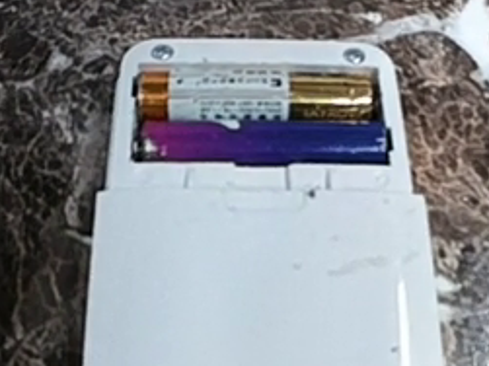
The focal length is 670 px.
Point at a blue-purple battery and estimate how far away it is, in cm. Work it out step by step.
Pixel: (172, 141)
Endpoints: (139, 143), (388, 143)
Span in the image = 388 - 139 = 249 px
Actual span ≈ 4.3 cm
Depth = focal length · actual span / span in the image = 670 · 4.3 / 249 = 11.6 cm
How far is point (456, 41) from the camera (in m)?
0.142
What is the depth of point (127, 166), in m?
0.109
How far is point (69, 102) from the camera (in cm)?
13.3
